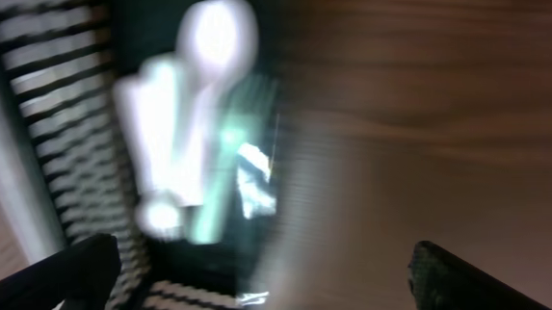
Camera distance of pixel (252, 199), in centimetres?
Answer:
25.0
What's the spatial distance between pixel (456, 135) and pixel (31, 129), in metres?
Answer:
0.244
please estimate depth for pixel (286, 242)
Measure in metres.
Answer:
0.269
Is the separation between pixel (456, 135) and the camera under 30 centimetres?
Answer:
Yes
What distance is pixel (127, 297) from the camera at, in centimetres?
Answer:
27.4
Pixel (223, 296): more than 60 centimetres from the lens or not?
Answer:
No
